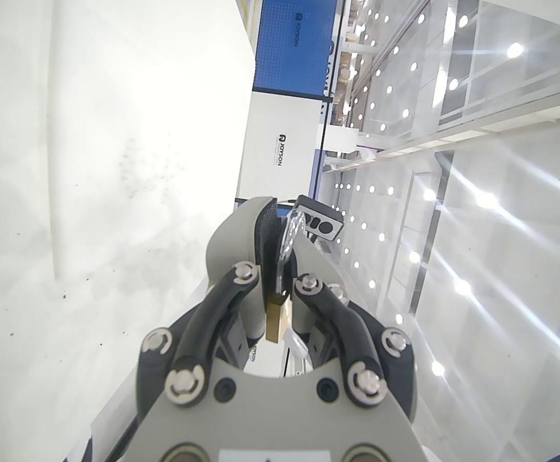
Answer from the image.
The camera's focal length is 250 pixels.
Distance of pixel 406,159 from camera < 13 m?
Yes.
Is it pixel 471,228 or pixel 524,107 that's closer to the camera?
Pixel 524,107.
Which is closest to the camera between pixel 509,449 and pixel 361,99?
Pixel 509,449.
Which of pixel 166,200 and pixel 99,4 is at the greater distance from the camera?
Pixel 166,200.
